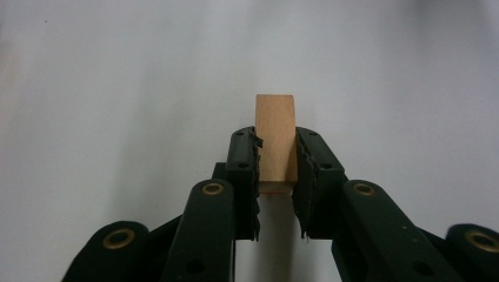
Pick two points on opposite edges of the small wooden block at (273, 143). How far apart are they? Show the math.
Real size ≈ 1.1 cm
Opposite edges: (262, 144), (295, 143)
Size in the image = √((295 - 262)² + (144 - 143)²) = 33 px
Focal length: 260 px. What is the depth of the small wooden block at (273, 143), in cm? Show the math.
Depth = focal length × real size / size in the image = 260 × 1.1 / 33 = 8.7 cm
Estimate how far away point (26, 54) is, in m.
0.155
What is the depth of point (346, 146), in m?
0.122
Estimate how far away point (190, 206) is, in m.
0.063
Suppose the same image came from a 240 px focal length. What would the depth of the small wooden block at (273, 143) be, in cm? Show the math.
Depth = focal length × real size / size in the image = 240 × 1.1 / 33 = 8.0 cm
